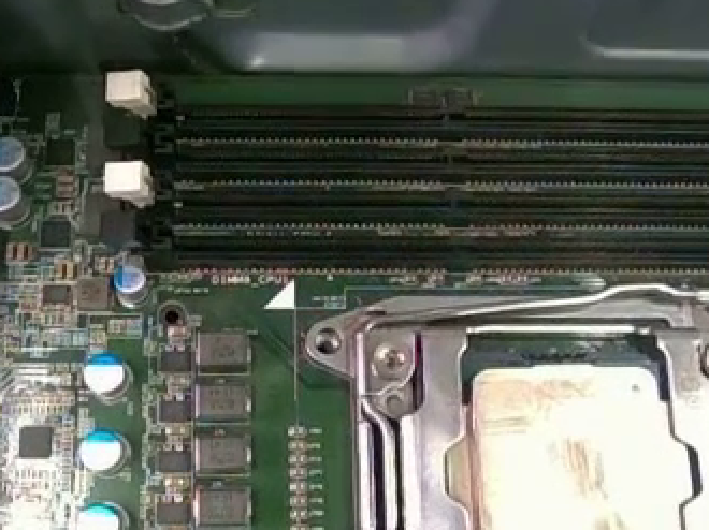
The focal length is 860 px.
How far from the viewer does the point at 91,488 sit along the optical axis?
0.162m

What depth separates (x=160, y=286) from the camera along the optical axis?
17.7 centimetres

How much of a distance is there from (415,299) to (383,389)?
0.071 ft

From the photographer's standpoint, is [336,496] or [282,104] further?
[282,104]

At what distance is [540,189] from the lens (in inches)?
7.56

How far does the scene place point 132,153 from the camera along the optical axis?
170mm

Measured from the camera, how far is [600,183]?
0.195 meters

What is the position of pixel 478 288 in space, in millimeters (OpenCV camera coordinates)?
(26, 5, 184)

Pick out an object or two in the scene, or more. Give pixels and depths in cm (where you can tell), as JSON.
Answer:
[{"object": "thin wire locking lever", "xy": [533, 299]}, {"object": "cpu cover", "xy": [394, 466], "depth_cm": 16.7}]

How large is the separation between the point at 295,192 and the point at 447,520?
0.075 meters

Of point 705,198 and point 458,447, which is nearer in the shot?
point 458,447

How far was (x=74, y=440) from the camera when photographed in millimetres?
165

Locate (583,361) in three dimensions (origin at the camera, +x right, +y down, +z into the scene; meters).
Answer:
(0.047, 0.020, 0.179)

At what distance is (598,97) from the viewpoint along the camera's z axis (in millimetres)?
201

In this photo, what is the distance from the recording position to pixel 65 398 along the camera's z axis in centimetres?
16.7
